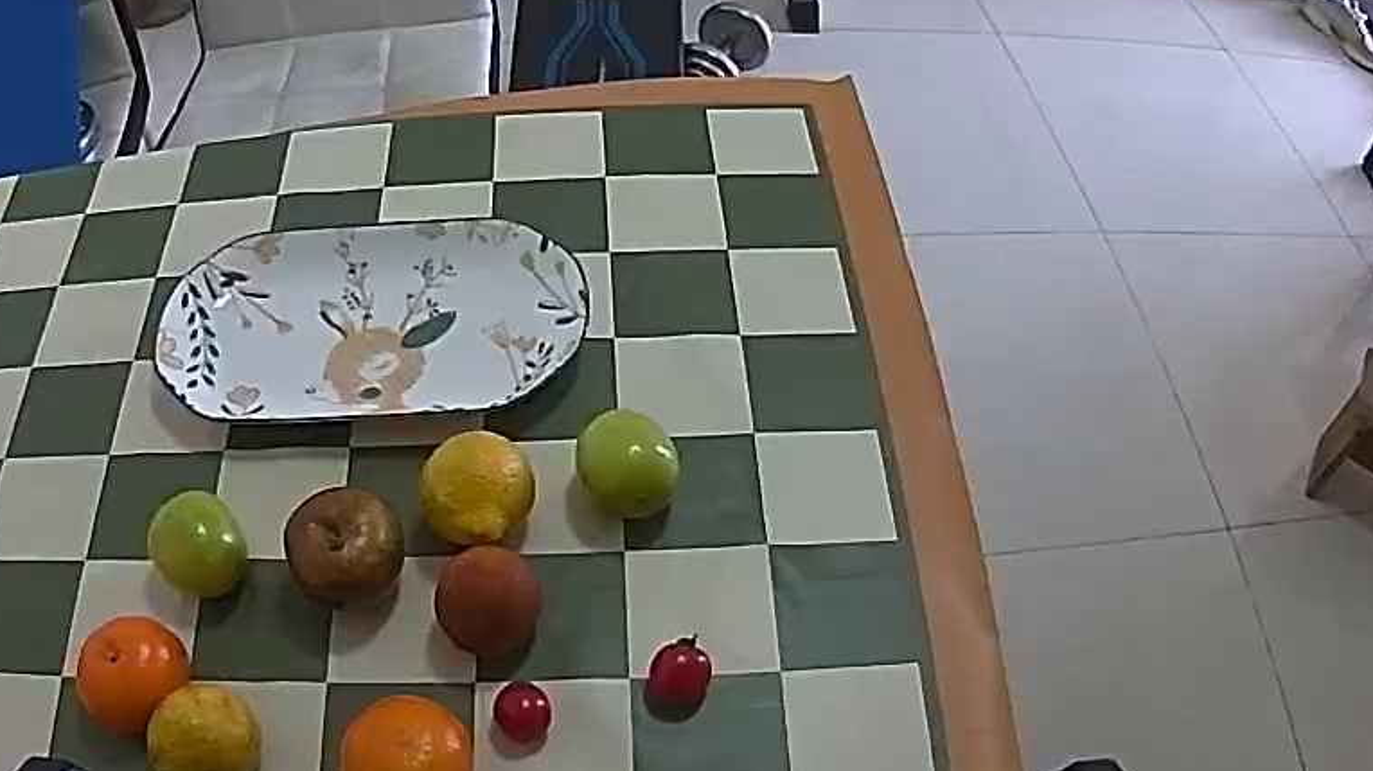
Operator: Between the small yellow fruit at x=471, y=489 and the oval patterned plate at x=412, y=311, which is tinier in actual size?
Robot: the small yellow fruit
Operator: How should the oval patterned plate at x=412, y=311 be displaced, using the camera's left/right, up/down and forward/back directions, so that it sits where the reddish fruit at x=682, y=669 is?
Robot: right: 15.7 cm, down: 19.9 cm, back: 15.8 cm
Operator: Toward the reddish fruit at x=682, y=669: must the small yellow fruit at x=471, y=489 shift left or right in the frame?
Robot: right
Operator: With respect to the small yellow fruit at x=471, y=489, does the oval patterned plate at x=412, y=311 appear down or up in the frame?
Robot: up
